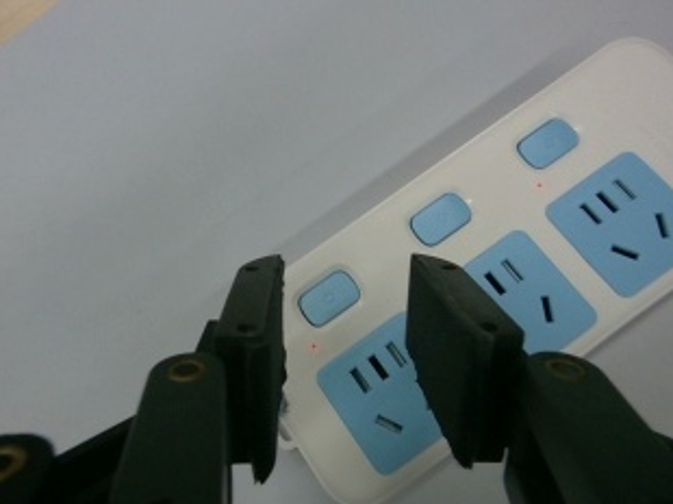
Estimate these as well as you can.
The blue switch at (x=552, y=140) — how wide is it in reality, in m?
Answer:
Around 0.011 meters, I'd say.
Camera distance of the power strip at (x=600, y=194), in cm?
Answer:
About 14.1 centimeters.
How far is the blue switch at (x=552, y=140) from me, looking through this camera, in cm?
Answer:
Its depth is about 14.8 centimeters.
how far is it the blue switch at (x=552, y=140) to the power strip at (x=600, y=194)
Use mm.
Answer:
Estimated: 22 millimeters.
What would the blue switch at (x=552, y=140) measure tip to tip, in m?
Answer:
0.018 meters.
